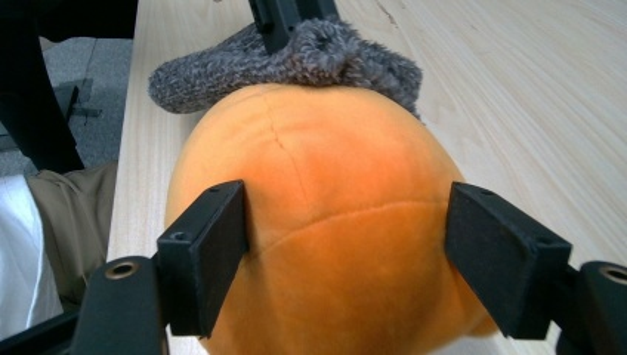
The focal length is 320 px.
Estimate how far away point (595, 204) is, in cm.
21.0
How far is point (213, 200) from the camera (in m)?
0.079
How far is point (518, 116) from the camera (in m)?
0.259
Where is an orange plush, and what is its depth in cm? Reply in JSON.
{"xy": [349, 286], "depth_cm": 8.5}
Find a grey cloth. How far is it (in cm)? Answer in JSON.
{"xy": [326, 58], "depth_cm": 12.2}
